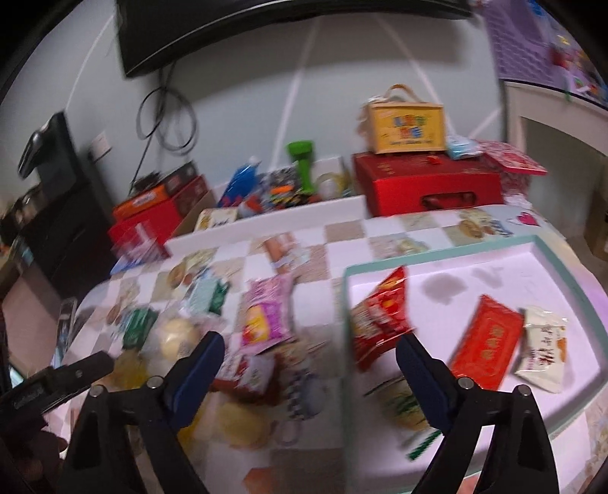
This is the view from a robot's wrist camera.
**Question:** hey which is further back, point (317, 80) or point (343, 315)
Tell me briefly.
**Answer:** Point (317, 80), by depth.

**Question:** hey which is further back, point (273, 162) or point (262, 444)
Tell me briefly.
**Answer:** Point (273, 162), by depth.

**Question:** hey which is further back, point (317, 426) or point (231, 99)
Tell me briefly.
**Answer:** Point (231, 99), by depth.

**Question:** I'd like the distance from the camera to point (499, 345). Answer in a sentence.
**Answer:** It's about 5.9 inches away.

